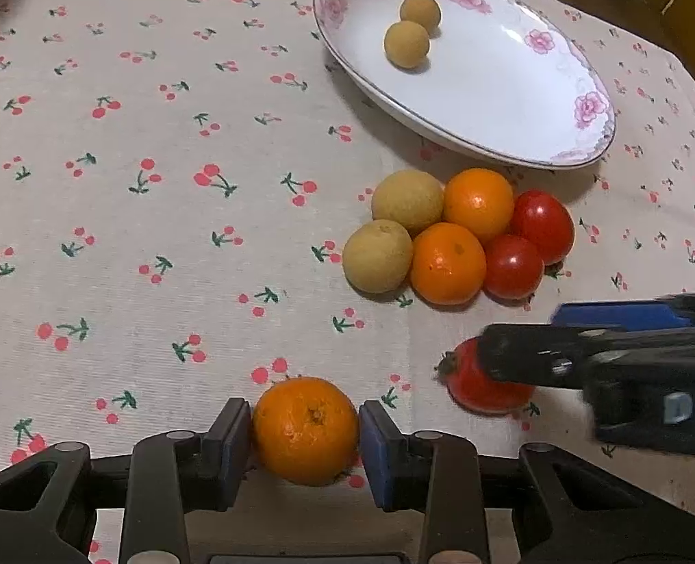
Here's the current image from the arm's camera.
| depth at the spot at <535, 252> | 8.6 inches |
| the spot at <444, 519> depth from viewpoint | 2.9 inches |
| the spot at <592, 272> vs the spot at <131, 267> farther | The spot at <592, 272> |
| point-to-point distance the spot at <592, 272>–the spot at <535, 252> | 2.4 inches |
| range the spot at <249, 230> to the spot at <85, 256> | 2.7 inches |
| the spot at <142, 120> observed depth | 8.7 inches |
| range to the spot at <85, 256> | 7.2 inches |
